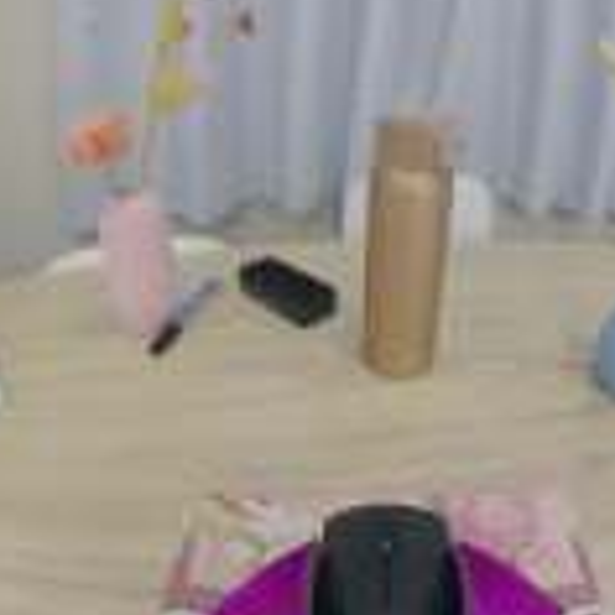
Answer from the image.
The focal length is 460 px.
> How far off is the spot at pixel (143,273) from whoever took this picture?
420 mm
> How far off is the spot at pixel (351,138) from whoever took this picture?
901 mm
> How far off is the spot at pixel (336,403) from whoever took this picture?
360 mm
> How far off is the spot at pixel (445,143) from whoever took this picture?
278 mm
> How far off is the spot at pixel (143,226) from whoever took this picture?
400 mm
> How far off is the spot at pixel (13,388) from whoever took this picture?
396 mm
